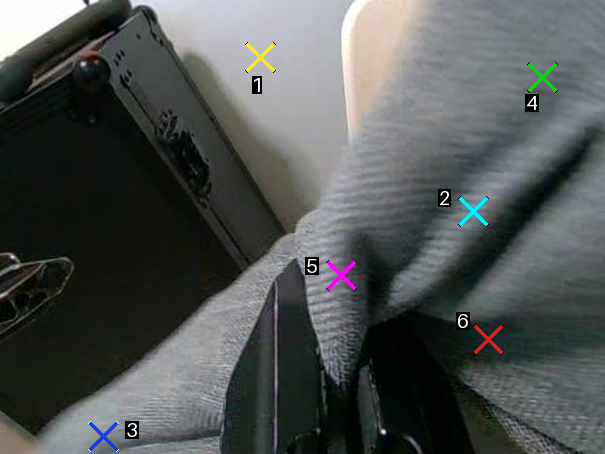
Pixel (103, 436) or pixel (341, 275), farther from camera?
Probably pixel (103, 436).
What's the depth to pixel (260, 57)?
Somewhere near 86.2 centimetres.
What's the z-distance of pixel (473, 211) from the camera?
Depth: 6.5 centimetres.
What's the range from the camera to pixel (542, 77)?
I'd estimate 6.2 centimetres.
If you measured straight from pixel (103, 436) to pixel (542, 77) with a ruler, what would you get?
Looks like 11.2 centimetres.
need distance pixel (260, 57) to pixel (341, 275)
Around 84.6 centimetres, point to point.
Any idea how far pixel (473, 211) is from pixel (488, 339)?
Best guess: 2.4 centimetres.
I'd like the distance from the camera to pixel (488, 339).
7.9 centimetres or so.
